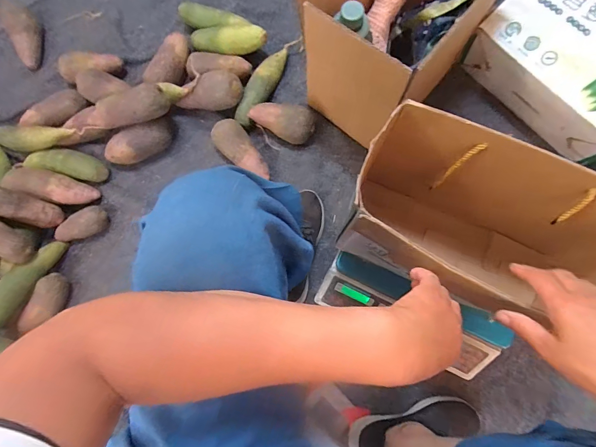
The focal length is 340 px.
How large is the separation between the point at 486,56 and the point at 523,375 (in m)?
0.653

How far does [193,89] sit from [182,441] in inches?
26.12

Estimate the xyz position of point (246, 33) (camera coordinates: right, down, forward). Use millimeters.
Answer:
(-115, -430, 765)

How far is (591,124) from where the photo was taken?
24.76 inches

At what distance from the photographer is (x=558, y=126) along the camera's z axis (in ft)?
2.291

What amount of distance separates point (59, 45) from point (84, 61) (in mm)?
176

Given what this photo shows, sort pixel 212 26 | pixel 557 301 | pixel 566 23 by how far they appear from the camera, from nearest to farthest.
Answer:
1. pixel 557 301
2. pixel 566 23
3. pixel 212 26

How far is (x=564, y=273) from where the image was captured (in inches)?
13.20

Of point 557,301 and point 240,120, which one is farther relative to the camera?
point 240,120

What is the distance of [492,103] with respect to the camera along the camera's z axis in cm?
77.0

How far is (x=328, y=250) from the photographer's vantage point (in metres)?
0.726

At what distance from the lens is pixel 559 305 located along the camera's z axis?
0.982ft

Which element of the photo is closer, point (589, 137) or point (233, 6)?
point (589, 137)

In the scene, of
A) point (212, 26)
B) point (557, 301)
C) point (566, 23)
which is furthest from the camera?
point (212, 26)

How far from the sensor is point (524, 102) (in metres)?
0.723

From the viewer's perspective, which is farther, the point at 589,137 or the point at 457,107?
the point at 457,107

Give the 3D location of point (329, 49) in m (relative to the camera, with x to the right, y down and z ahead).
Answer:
(0.052, -0.282, 0.549)

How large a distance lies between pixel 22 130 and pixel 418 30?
901 mm

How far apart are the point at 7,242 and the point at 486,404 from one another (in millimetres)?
1001

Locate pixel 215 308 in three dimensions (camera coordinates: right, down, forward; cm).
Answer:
(-5.6, 5.8, 23.0)

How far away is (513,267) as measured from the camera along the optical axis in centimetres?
36.0

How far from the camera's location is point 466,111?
80.3 centimetres

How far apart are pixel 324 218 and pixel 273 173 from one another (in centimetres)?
15.1
